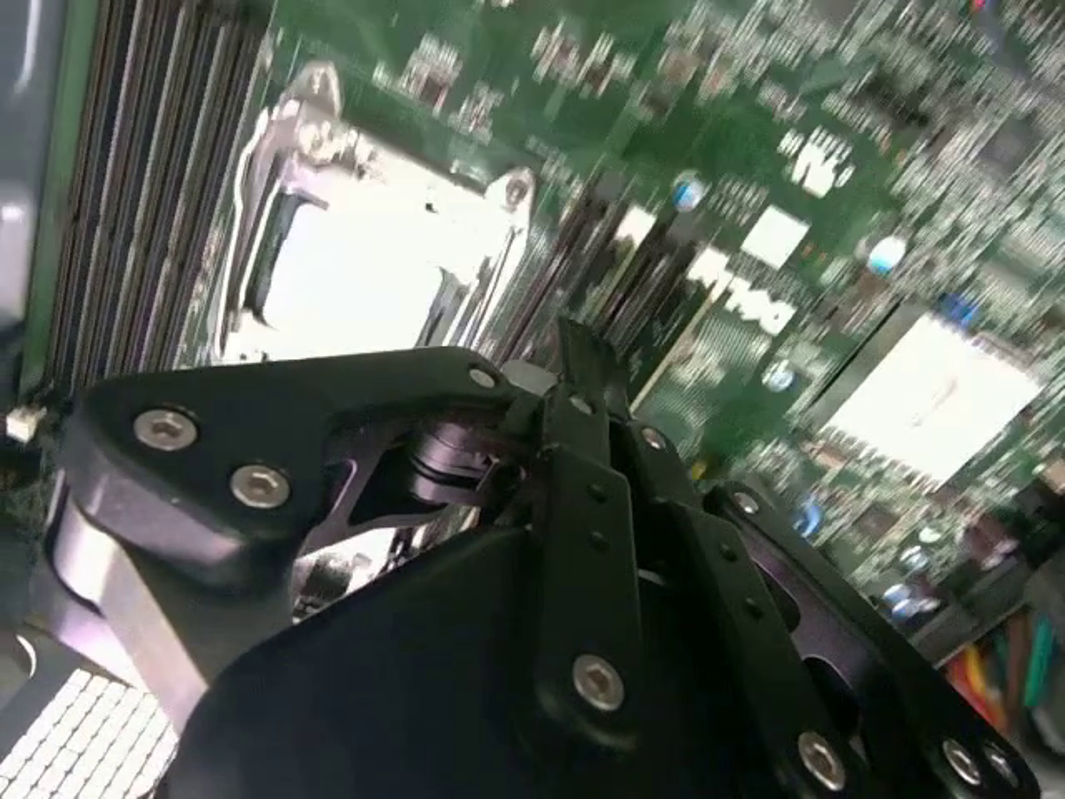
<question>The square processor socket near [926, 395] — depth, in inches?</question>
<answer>7.2 inches</answer>
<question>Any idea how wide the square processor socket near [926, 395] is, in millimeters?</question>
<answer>47 millimeters</answer>
